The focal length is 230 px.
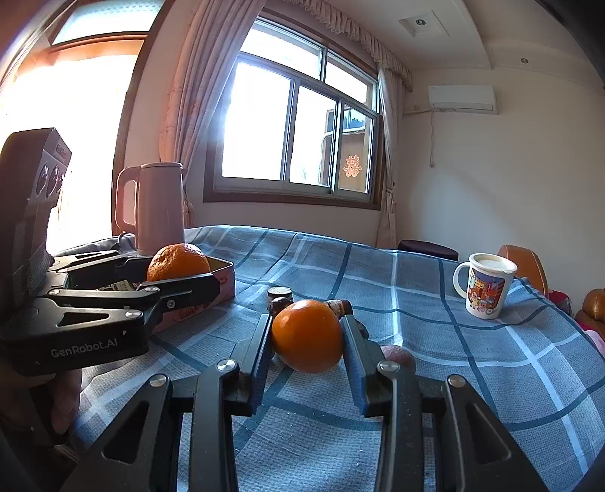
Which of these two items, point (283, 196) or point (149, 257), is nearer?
point (149, 257)

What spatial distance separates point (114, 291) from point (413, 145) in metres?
2.871

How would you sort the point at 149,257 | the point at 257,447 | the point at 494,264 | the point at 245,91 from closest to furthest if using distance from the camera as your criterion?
the point at 257,447, the point at 149,257, the point at 494,264, the point at 245,91

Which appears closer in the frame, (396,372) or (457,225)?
(396,372)

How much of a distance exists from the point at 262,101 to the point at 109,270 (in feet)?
5.466

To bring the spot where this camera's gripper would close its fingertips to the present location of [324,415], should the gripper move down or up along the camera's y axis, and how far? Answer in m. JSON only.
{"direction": "down", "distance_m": 0.082}

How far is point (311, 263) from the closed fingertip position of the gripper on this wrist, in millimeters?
346

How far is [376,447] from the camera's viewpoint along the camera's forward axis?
0.117 m

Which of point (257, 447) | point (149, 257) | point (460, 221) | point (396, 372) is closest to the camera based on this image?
point (396, 372)

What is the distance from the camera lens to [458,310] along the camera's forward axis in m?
0.341

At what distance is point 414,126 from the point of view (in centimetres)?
216.5

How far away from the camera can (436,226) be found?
221.2 centimetres

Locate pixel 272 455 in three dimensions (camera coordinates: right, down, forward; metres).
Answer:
(-0.021, 0.127, 0.111)

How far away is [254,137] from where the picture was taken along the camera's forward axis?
1405 millimetres

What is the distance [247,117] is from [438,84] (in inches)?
89.38

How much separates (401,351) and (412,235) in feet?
8.474

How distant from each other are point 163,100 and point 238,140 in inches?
23.13

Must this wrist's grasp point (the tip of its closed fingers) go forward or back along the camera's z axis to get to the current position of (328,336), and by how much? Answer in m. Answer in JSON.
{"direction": "back", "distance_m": 0.030}

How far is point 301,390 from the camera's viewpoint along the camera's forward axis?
0.571 ft

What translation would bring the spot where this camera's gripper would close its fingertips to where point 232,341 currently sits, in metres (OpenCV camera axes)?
(-0.079, 0.050, 0.100)

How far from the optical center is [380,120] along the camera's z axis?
6.846 ft

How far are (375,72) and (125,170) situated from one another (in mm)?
2574

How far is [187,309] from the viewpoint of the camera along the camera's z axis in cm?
25.9

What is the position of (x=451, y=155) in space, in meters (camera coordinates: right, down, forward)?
(1.557, -1.123, 1.932)

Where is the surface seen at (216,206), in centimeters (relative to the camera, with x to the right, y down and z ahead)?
(-52.6, -32.2, 128.1)

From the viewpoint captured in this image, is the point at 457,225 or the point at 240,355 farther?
the point at 457,225

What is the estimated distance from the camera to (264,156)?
150.5 centimetres
